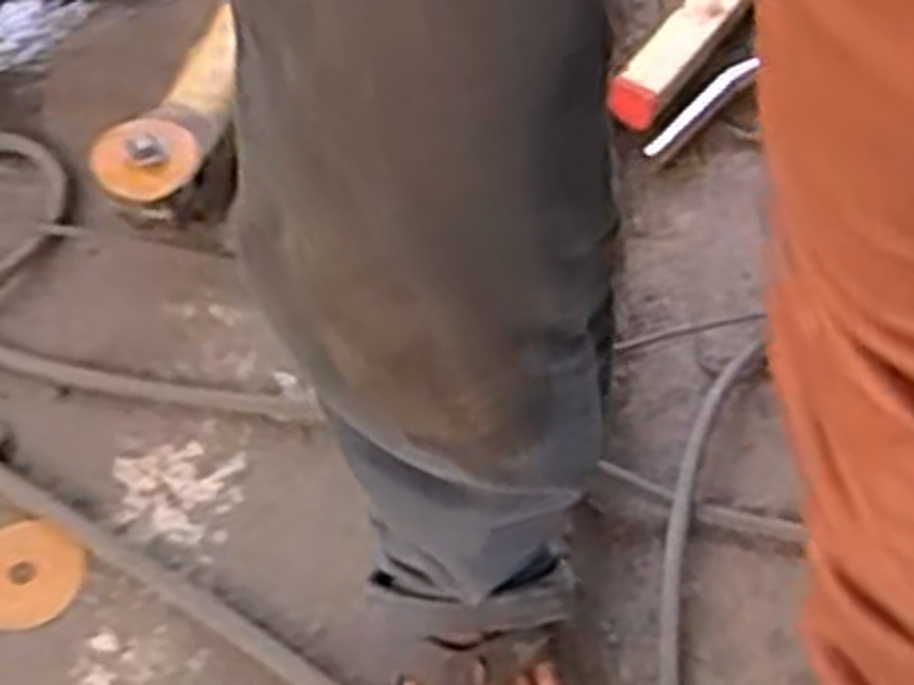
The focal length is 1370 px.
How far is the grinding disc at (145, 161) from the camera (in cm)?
94.1
